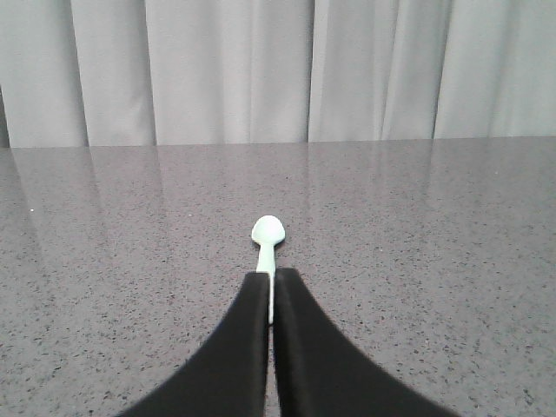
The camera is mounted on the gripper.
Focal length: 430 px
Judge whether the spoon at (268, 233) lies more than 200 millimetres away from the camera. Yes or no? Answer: yes
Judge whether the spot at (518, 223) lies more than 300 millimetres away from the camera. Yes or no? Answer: yes
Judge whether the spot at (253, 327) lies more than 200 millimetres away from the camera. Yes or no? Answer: no
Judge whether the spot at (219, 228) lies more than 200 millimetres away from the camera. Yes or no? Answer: yes
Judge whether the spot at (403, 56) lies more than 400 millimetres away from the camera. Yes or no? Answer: yes
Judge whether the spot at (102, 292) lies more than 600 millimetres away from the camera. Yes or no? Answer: no
